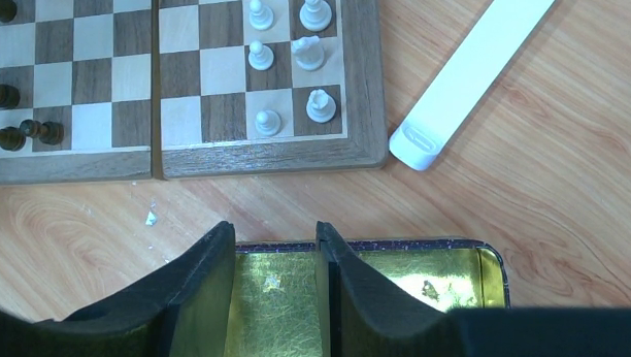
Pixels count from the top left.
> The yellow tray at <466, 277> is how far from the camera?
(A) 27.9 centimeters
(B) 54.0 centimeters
(A)
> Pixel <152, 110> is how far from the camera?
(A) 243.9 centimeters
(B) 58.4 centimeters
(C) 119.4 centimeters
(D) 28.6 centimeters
(D)
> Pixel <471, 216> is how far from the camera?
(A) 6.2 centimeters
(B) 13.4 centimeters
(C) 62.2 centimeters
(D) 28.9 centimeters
(D)
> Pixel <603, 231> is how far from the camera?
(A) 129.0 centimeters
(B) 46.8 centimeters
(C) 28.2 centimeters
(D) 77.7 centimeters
(C)
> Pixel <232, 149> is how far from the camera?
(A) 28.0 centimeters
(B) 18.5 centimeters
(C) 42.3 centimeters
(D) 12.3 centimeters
(A)
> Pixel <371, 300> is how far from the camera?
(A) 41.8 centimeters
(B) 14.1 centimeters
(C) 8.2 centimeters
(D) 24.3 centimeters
(C)
